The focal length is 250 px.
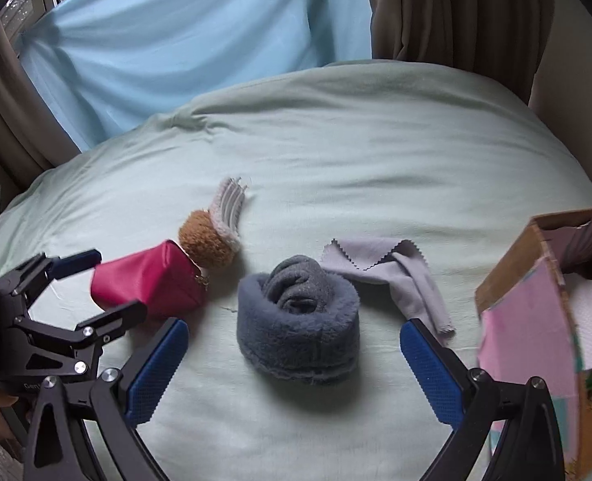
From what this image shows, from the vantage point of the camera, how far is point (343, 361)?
130 mm

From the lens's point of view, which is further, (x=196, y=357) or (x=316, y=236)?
(x=316, y=236)

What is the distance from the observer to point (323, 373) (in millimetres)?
127

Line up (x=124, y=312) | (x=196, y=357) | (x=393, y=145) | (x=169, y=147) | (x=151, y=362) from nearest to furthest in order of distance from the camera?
(x=151, y=362) < (x=124, y=312) < (x=196, y=357) < (x=393, y=145) < (x=169, y=147)

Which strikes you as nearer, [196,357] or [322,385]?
[322,385]

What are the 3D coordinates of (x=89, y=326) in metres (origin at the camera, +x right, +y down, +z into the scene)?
(-0.123, 0.050, 0.104)

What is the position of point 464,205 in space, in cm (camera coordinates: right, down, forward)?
(18.5, -4.0, 22.7)

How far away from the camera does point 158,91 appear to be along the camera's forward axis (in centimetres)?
65.8

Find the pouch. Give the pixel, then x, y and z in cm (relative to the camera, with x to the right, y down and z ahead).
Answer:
(149, 283), at (-11.5, 3.3, 17.1)

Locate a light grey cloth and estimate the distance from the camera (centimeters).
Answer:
[406, 277], 17.9 centimeters

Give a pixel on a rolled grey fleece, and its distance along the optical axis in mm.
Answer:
(298, 322), 121 mm

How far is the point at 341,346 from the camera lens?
0.411 ft

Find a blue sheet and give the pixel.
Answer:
(190,41)

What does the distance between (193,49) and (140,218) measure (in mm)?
644

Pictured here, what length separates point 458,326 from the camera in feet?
0.541

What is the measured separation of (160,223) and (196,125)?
0.246 meters

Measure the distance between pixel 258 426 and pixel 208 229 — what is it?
16.5 cm

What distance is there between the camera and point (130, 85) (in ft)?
2.004

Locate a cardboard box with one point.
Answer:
(537,338)

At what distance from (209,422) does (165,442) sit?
2.04 inches

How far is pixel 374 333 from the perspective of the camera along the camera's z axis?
0.582ft

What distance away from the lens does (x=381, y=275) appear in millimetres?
180
